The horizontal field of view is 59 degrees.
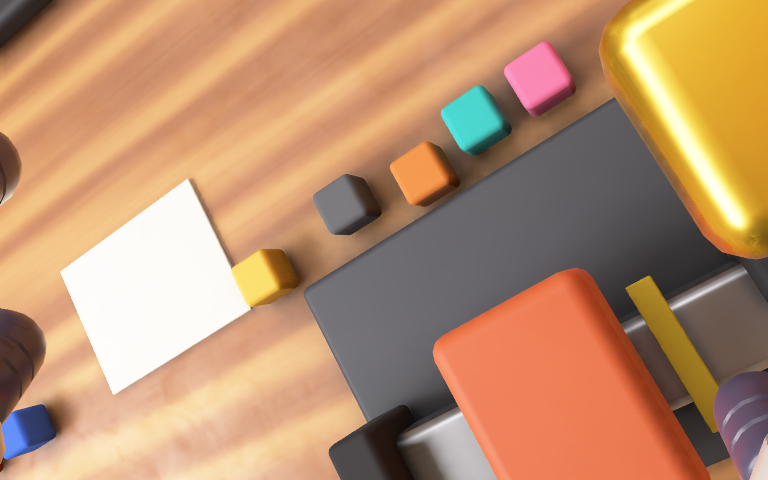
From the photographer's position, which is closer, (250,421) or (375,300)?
(375,300)

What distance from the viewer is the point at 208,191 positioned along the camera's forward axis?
1.494ft

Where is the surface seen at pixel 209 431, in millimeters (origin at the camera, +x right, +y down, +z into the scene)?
(-116, 128, 453)

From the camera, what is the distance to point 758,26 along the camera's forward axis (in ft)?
0.33

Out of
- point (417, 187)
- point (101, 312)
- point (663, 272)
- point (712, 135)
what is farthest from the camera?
point (101, 312)

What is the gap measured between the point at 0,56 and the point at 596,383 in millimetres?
501

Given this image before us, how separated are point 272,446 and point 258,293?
10.4cm

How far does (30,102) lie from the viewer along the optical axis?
51.2 centimetres

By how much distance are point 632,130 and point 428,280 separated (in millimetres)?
131

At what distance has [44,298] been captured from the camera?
50.6 centimetres

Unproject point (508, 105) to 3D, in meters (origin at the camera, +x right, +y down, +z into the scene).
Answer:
(0.070, -0.076, 0.385)

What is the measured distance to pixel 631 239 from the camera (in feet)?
1.11

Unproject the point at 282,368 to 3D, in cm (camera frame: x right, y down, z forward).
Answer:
(-6.5, 8.2, 43.4)

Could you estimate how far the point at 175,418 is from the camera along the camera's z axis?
0.46 metres

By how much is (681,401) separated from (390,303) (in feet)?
0.52

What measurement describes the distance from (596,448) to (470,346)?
6.0 cm

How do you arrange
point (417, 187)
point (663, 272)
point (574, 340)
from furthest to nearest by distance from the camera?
1. point (417, 187)
2. point (663, 272)
3. point (574, 340)

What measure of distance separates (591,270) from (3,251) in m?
0.43

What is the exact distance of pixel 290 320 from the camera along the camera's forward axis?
433 millimetres

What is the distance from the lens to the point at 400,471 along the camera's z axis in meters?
0.33

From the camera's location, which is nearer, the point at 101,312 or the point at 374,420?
the point at 374,420

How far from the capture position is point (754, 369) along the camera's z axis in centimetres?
28.6
